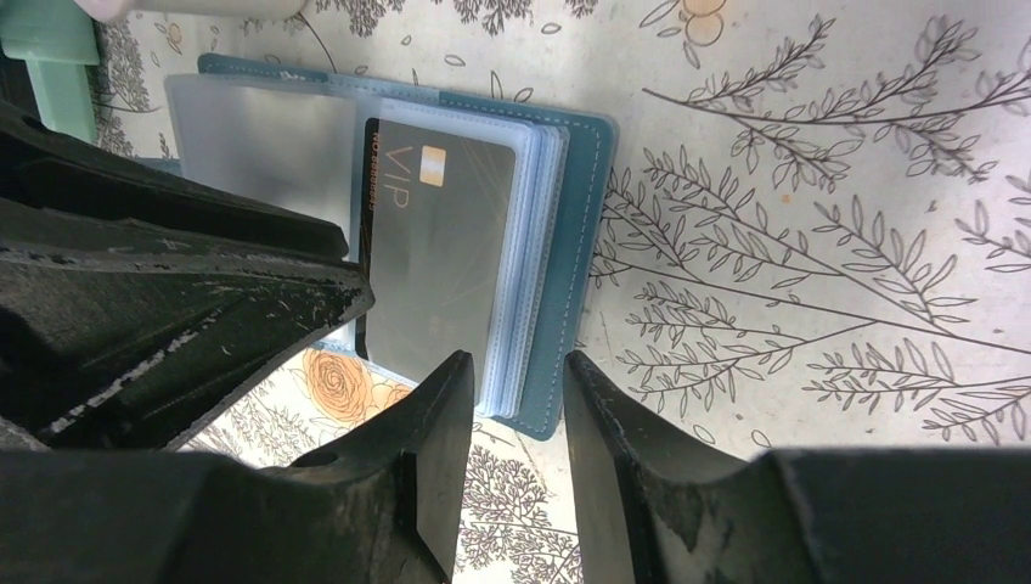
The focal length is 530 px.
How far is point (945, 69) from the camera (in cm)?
11.0
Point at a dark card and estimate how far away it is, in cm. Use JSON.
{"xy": [438, 177], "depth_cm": 15.8}
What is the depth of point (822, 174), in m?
0.125
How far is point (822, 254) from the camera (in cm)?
13.0
